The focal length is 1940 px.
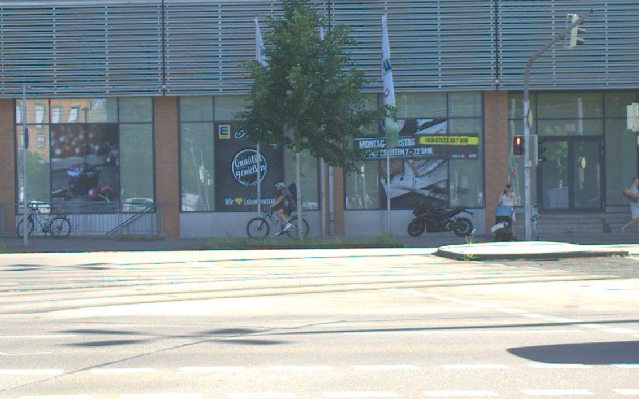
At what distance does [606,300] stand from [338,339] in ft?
20.9

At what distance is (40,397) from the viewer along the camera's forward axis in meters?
13.3

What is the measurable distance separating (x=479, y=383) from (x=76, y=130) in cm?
4978

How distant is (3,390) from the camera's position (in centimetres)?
1375

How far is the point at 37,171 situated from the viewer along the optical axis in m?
63.3

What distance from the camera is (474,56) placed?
62546 millimetres

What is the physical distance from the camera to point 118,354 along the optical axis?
16.3m

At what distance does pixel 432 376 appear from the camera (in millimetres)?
14724

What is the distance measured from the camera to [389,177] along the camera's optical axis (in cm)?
6317

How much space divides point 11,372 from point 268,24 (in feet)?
158

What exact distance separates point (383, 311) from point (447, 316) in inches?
37.5

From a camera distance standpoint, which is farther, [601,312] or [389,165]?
[389,165]

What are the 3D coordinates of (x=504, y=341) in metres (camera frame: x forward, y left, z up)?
(17.66, -1.68, -1.28)

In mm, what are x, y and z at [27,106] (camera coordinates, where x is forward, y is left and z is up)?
(63128, 9554, 3025)

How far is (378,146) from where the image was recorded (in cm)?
5533

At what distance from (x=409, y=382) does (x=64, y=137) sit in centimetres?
4997

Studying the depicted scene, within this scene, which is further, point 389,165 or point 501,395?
point 389,165

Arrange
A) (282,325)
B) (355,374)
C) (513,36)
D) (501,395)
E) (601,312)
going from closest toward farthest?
(501,395) < (355,374) < (282,325) < (601,312) < (513,36)

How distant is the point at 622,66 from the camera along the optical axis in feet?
205

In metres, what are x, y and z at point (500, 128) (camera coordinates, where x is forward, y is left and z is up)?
(63.08, -5.85, 2.29)

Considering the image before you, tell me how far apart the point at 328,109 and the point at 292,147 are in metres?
8.23

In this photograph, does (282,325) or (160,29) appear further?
(160,29)

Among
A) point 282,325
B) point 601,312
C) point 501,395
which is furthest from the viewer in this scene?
point 601,312
